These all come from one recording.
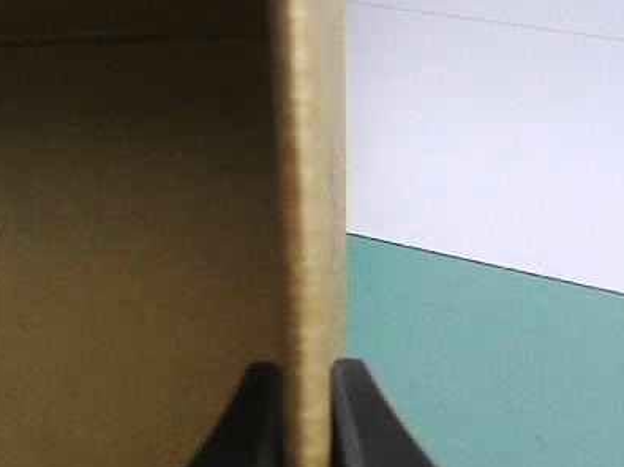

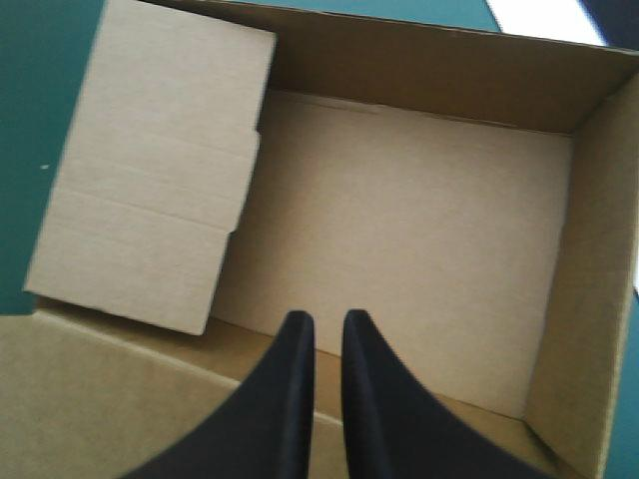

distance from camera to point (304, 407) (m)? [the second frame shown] 0.09 m
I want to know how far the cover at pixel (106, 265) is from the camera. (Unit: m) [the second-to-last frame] 0.19 m
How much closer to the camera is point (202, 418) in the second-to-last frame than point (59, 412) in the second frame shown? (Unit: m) 0.08 m
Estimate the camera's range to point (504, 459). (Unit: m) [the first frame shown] 0.52 m
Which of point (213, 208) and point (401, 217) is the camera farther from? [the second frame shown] point (401, 217)
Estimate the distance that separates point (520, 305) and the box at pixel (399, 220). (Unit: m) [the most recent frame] 0.09 m
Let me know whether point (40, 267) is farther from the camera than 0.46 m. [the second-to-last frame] no
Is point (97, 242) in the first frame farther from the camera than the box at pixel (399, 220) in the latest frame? no
